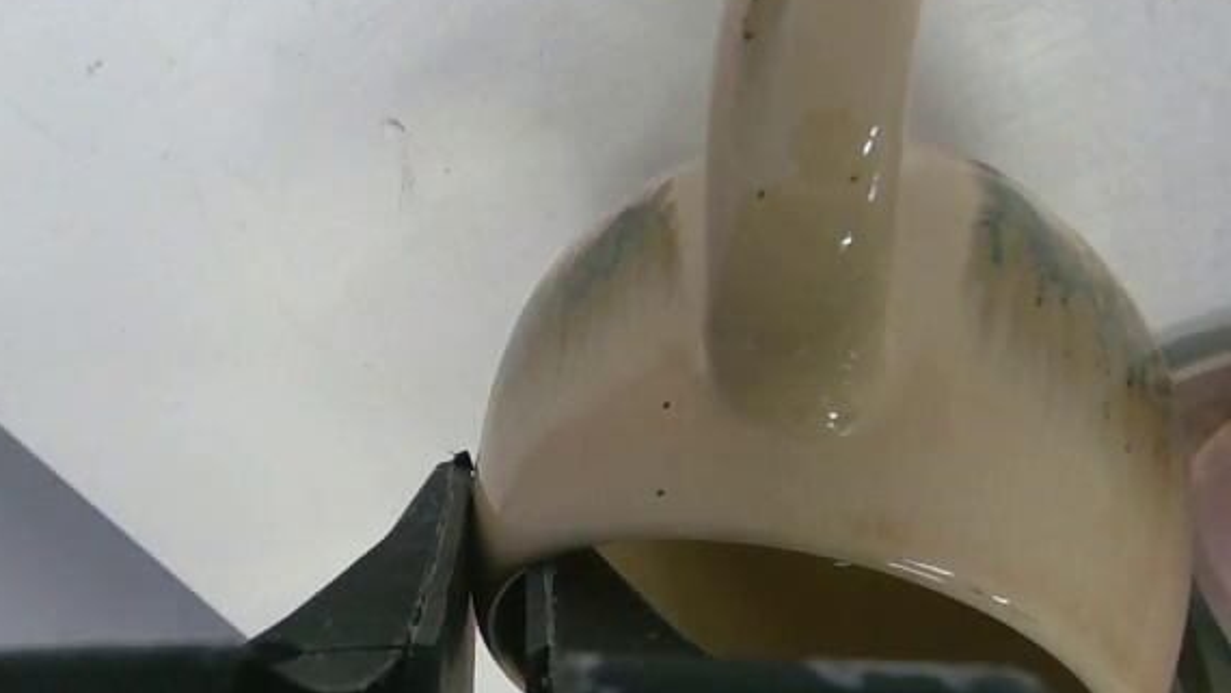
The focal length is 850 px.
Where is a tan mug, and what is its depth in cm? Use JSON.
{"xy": [845, 400], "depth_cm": 8.5}
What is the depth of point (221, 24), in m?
0.19
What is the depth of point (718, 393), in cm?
9.0
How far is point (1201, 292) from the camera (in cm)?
18.5
